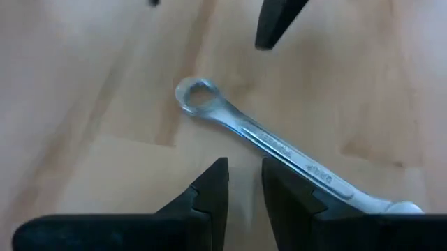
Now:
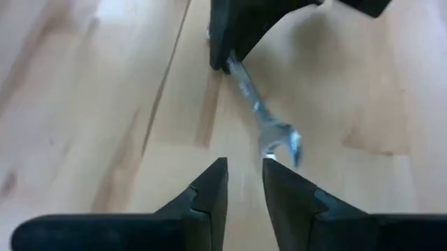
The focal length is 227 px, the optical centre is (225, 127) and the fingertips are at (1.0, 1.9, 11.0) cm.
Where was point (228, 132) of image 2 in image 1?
[199, 131]
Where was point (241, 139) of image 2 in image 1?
[215, 138]
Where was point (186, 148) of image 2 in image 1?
[144, 145]
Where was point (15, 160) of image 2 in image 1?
out of view
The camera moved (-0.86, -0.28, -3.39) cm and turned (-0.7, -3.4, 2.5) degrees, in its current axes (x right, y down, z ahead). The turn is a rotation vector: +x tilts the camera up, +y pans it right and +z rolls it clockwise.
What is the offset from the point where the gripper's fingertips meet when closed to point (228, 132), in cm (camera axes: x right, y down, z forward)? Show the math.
Same point in image 1: (199, 131)
Lens distortion: small
With the camera's turn undone = (199, 131) rotated by (0.7, 3.4, -2.5) degrees = (213, 129)
Disparity in x = 213 - 228 = -15 px
Pixels from centre = 213 - 225 = -12 px
Depth = (focal length · move right - pixels from centre · move ahead) / disparity = (227 · (-0.86) - (-12) · (-3.39)) / (-15) = (-195.22 - 40.68) / (-15) = -235.9 / (-15) = 15.7 cm
Right of the camera = (x - centre x) · depth / focal length = (228 - 225) · 15.7 / 227 = 0.2 cm
Down from the camera = (y - centre y) · depth / focal length = (132 - 127) · 15.7 / 227 = 0.3 cm
From the fingertips = (right, down, depth) - fingertips = (0.2, 0.3, 15.7) - (1.0, 1.9, 11.0) = (-0.8, -1.6, 4.7) cm
Would the fingertips close on that exact spot? no
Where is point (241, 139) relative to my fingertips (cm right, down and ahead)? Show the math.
Same point in image 1: (215, 138)
Lens distortion: small
With the camera's turn undone = (215, 138) rotated by (0.7, 3.4, -2.5) degrees = (229, 135)
Disparity in x = 229 - 241 = -12 px
Pixels from centre = 229 - 225 = 4 px
Depth = (focal length · move right - pixels from centre · move ahead) / disparity = (227 · (-0.86) - 4 · (-3.39)) / (-12) = (-195.22 - (-13.56)) / (-12) = -181.66 / (-12) = 15.1 cm
Right of the camera = (x - centre x) · depth / focal length = (241 - 225) · 15.1 / 227 = 1.1 cm
Down from the camera = (y - centre y) · depth / focal length = (139 - 127) · 15.1 / 227 = 0.8 cm
From the fingertips = (right, down, depth) - fingertips = (1.1, 0.8, 15.1) - (1.0, 1.9, 11.0) = (0.1, -1.1, 4.1) cm
Would the fingertips close on that exact spot? no
